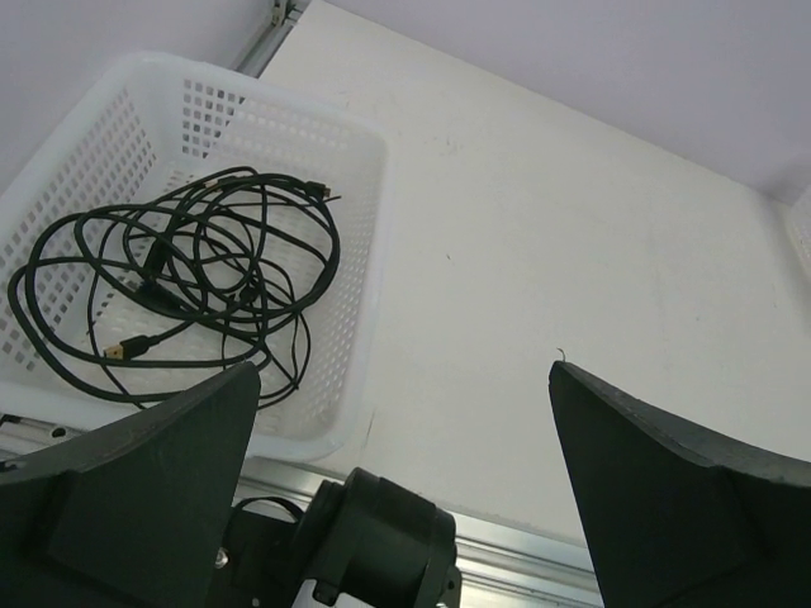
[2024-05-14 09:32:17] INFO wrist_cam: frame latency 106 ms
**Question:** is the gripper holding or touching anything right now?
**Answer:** No, there's nothing between the fingers.

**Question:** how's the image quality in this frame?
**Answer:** Evenly lit and clear enough to make things out, though a bit soft and dull.

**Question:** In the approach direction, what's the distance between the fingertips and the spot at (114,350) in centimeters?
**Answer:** 13.9 centimetres

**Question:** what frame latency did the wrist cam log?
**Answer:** 106 ms

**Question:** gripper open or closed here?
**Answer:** Open, fingers wide apart

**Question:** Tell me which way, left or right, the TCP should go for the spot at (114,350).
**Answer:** Left

